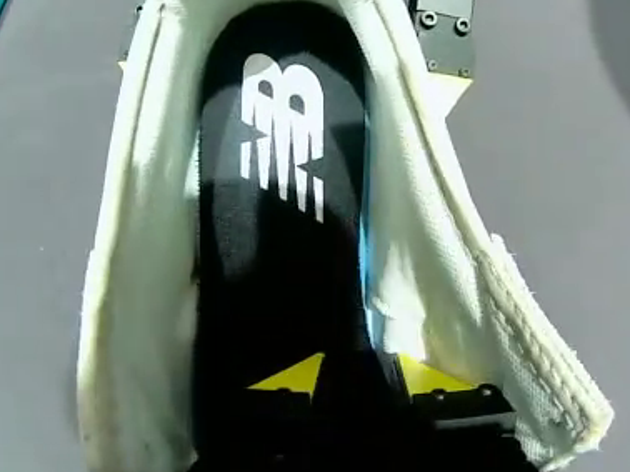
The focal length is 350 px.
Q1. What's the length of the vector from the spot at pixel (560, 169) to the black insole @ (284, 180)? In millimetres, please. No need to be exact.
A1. around 146 mm

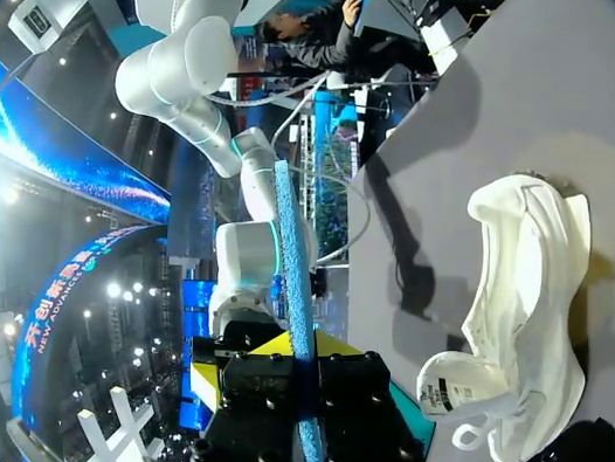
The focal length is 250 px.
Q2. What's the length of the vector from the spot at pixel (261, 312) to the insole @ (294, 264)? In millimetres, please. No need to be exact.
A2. around 233 mm

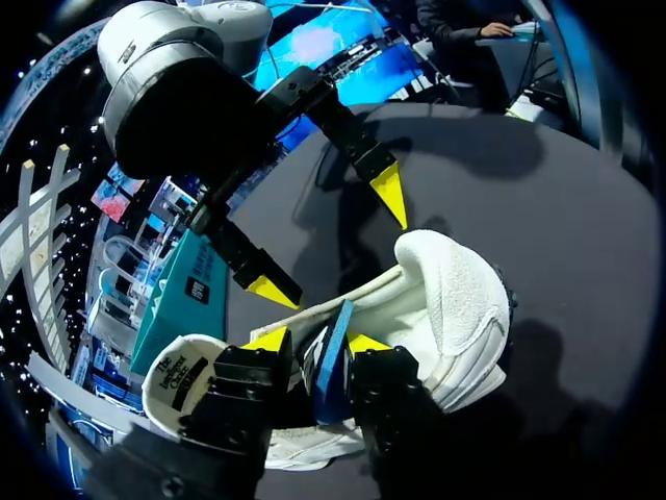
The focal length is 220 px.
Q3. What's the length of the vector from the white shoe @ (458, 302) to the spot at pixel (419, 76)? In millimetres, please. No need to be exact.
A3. around 2694 mm

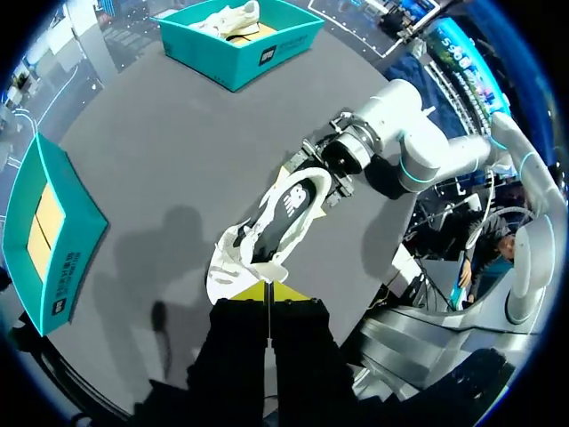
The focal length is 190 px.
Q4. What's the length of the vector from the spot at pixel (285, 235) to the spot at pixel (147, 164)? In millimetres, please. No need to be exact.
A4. around 316 mm

